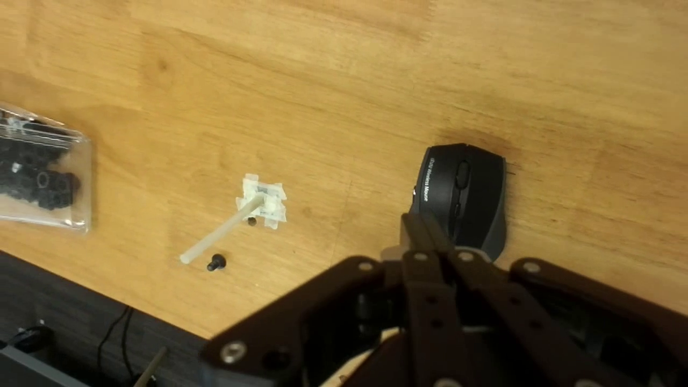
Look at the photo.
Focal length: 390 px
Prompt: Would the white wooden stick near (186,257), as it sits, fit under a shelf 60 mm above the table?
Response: no

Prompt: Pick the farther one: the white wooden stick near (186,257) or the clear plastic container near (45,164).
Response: the clear plastic container

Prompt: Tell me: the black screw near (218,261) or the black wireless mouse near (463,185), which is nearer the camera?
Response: the black wireless mouse

